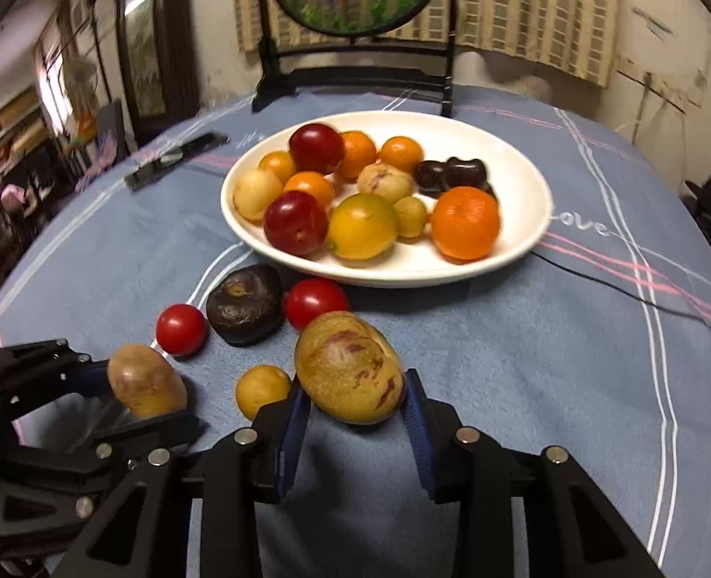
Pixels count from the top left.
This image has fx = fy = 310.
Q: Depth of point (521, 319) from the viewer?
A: 15.3 cm.
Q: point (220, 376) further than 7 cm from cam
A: Yes.
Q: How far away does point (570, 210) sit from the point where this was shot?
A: 21.9 cm.
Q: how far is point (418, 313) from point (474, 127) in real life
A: 22.4 cm.
